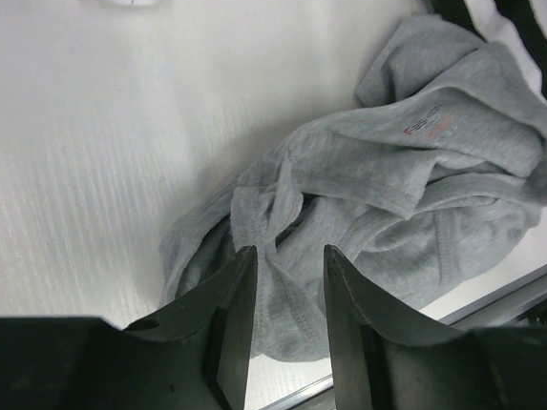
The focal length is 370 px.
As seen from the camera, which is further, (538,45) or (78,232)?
(538,45)

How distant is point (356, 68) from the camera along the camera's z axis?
10.25 inches

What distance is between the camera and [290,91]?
24.0 centimetres

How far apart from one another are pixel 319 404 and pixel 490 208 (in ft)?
0.618

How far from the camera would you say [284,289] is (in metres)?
0.195

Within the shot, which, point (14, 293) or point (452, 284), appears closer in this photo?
point (14, 293)

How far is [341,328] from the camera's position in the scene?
0.303 feet

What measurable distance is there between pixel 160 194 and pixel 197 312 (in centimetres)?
14.1

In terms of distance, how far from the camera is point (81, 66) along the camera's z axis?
18.9 cm

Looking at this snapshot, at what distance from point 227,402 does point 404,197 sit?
0.155 metres

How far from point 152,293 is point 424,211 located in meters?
0.170

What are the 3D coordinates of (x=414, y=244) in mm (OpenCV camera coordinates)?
(88, 25, 229)

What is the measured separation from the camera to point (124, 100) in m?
0.199

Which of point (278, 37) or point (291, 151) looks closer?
point (291, 151)

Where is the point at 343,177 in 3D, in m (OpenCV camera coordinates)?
(0.040, -0.016, 0.215)

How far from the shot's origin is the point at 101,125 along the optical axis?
196 mm

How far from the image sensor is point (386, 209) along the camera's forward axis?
204 mm

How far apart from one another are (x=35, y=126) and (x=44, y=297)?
0.281ft

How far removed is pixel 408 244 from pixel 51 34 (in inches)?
8.83

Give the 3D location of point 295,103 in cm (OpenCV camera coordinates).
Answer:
(1.4, -6.6, 24.3)

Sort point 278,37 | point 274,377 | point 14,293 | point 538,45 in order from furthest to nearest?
point 538,45 → point 274,377 → point 278,37 → point 14,293

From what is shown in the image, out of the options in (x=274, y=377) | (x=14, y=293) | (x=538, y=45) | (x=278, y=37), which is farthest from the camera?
(x=538, y=45)

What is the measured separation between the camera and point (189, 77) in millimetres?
213
